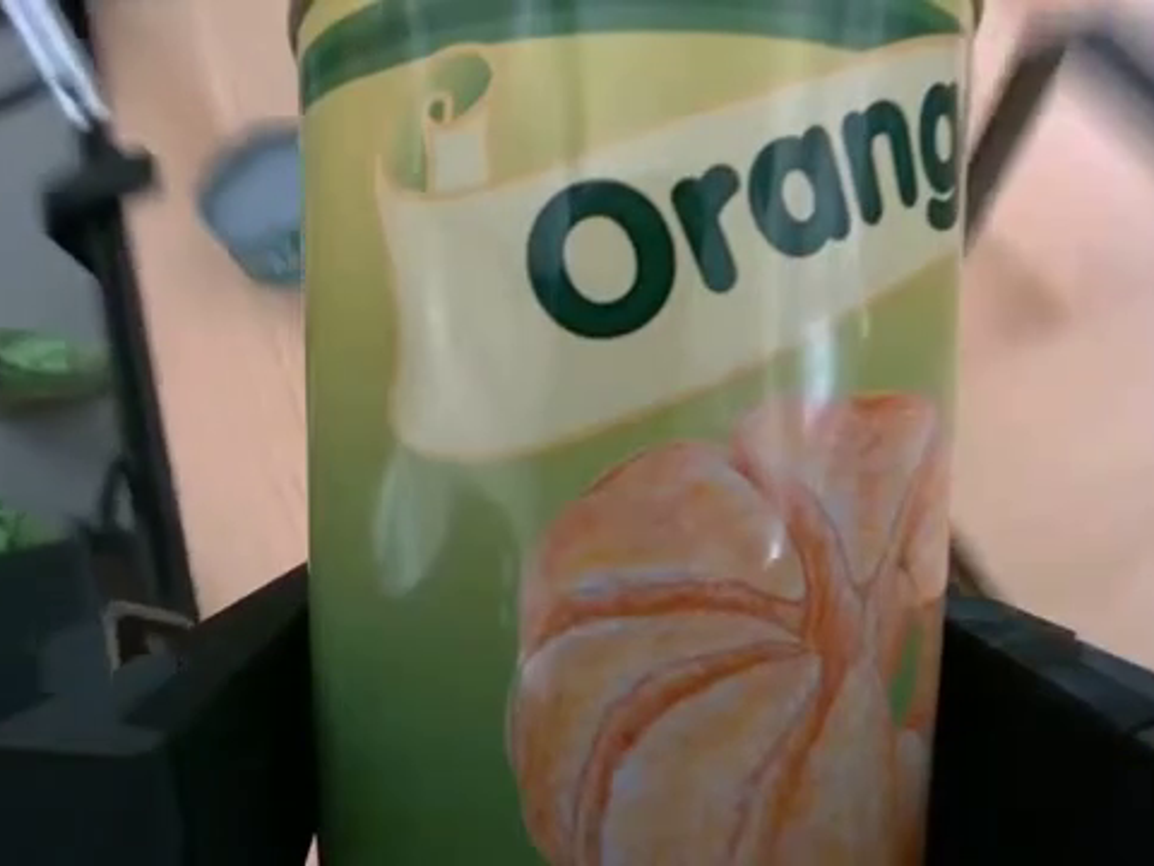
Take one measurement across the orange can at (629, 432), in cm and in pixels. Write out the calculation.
Physical size ≈ 5.7 cm
Opposite edges: (311, 432), (950, 432)
Size in pixels = 950 − 311 = 639 px
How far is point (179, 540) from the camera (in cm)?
30.5
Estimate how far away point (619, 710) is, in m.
0.062
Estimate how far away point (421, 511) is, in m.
0.064
